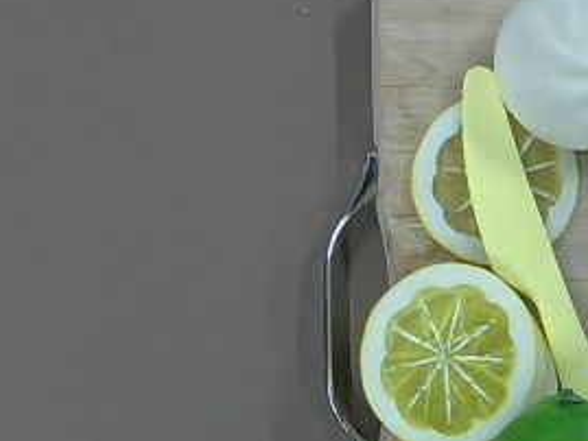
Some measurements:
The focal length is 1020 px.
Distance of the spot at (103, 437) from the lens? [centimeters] 34 centimeters
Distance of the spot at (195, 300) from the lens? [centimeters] 34 centimeters
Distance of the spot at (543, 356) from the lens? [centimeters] 32 centimeters
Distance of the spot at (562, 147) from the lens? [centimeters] 33 centimeters
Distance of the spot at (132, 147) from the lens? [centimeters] 35 centimeters
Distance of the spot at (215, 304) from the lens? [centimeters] 34 centimeters
